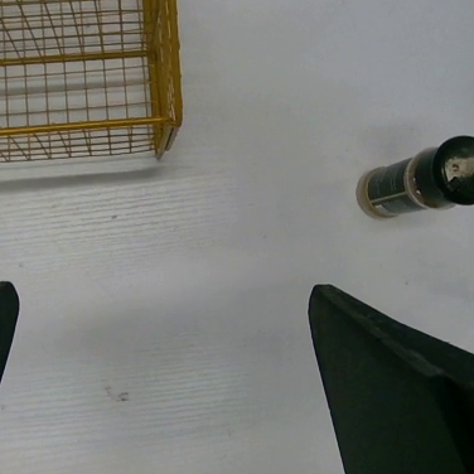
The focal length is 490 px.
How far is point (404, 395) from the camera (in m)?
0.09
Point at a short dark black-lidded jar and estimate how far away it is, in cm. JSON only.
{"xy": [445, 177], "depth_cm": 27.8}
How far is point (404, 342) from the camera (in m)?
0.10
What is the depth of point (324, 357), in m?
0.14
